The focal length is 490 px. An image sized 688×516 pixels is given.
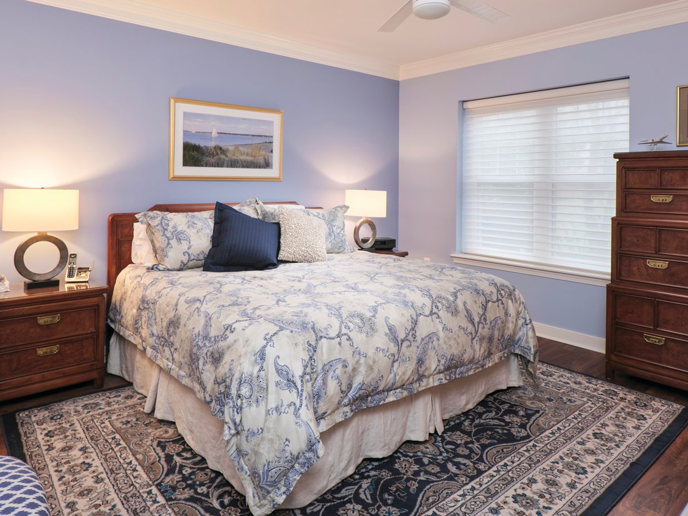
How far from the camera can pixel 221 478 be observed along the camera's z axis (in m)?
2.17

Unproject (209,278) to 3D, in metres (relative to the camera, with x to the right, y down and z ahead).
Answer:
(-0.79, 0.12, 2.85)

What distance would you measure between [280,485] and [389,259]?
2.21 meters

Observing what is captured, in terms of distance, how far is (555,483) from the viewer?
2207mm

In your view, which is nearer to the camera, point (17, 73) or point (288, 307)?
point (288, 307)

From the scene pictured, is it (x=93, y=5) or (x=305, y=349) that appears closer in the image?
(x=305, y=349)

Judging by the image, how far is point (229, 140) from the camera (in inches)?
158

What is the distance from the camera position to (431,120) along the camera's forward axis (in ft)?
16.7

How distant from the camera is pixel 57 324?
113 inches

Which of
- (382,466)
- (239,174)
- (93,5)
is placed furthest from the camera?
(239,174)

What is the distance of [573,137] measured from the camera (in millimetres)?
4171

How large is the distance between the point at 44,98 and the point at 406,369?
285cm

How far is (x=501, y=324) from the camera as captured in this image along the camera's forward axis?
2.90m

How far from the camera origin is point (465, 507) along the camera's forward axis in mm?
2028

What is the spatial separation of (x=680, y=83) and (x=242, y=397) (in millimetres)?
3645

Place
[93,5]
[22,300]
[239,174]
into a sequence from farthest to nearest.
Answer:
1. [239,174]
2. [93,5]
3. [22,300]

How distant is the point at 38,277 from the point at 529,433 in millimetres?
2993

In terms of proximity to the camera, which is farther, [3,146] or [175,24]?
[175,24]

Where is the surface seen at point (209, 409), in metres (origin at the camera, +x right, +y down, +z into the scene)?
(-0.61, 0.68, 2.20)

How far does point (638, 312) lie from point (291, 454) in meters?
2.63

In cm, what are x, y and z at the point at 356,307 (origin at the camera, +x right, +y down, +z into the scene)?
(6, 23, 230)

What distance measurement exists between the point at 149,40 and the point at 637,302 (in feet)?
12.7

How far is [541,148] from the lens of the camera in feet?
14.4
